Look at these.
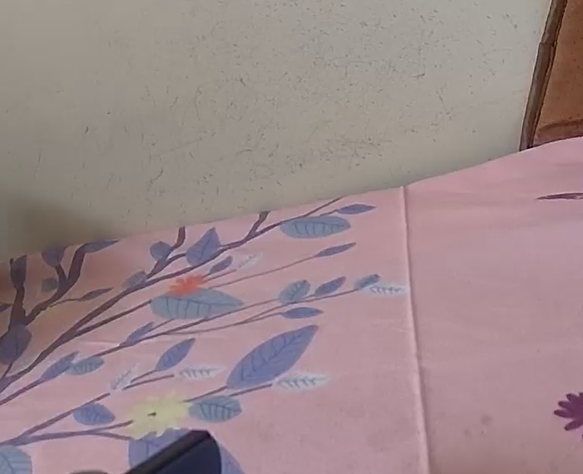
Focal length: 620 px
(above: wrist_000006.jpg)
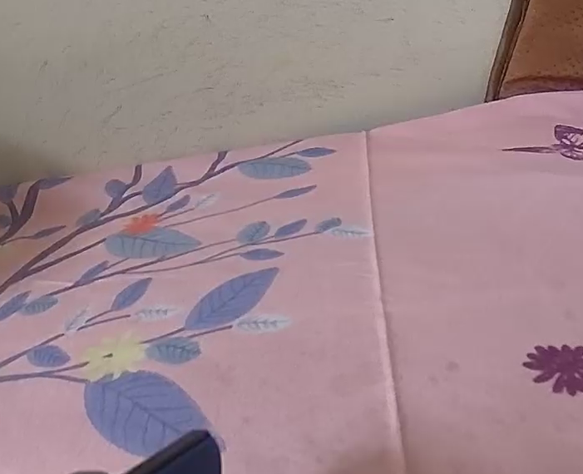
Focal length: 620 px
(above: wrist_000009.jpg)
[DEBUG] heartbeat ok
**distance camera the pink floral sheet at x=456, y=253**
Approximately 259 mm.

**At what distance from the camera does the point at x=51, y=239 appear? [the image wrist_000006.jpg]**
Approximately 485 mm.

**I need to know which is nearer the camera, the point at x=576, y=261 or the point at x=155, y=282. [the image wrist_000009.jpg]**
The point at x=576, y=261.

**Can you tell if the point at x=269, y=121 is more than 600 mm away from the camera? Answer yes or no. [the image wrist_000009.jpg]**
No.

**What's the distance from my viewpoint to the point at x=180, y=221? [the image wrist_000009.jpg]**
Approximately 360 mm.

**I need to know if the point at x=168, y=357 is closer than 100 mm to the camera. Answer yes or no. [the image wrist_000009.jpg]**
No.

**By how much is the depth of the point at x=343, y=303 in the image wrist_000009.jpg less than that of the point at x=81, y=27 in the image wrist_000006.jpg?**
177 mm.

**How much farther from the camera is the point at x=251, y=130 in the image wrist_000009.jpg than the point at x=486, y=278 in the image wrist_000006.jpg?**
167 mm.

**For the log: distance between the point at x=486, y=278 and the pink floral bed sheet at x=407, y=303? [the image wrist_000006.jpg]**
Approximately 40 mm.

